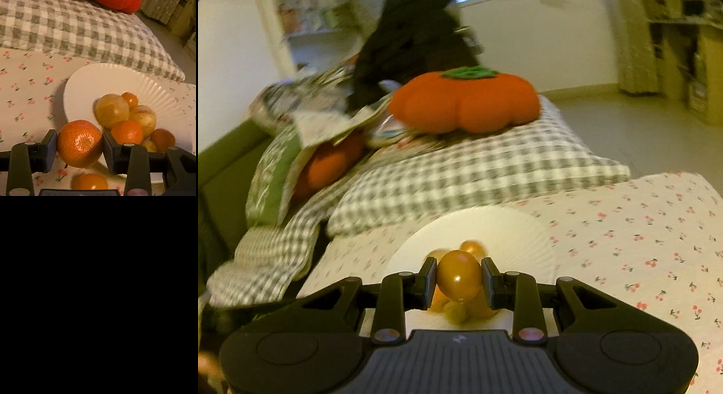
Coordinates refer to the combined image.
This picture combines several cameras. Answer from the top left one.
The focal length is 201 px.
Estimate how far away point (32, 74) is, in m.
0.310
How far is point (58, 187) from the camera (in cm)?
20.3
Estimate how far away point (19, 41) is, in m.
0.332
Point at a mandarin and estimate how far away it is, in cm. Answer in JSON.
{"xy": [80, 143], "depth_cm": 13.3}
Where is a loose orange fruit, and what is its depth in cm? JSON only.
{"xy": [90, 182], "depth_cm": 19.4}
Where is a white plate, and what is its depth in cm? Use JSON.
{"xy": [99, 79], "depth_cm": 31.3}
